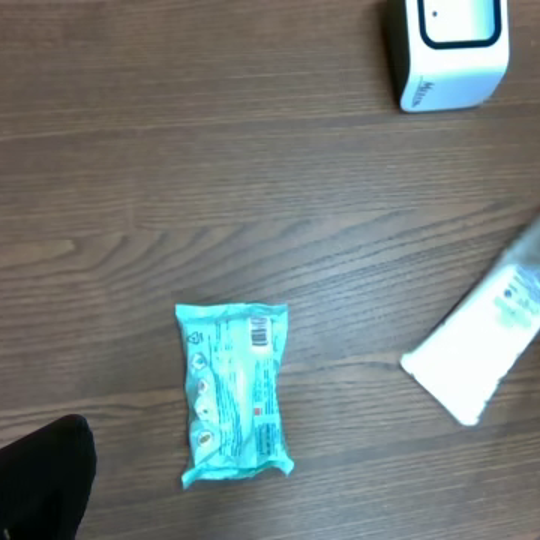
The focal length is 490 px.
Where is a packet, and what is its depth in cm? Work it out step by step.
Location: (234, 393)
Edges: (231, 303), (238, 478)
Span in pixels = √((238 − 231)² + (478 − 303)²) = 175 px
True span ≈ 12.9 cm
Distance from the camera = focal length × true span / span in pixels = 490 × 12.9 / 175 = 36.1 cm
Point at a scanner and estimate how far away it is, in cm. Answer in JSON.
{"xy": [449, 54], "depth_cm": 39.1}
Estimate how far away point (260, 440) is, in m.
0.353
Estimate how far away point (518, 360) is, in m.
0.422
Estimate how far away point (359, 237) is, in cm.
41.8
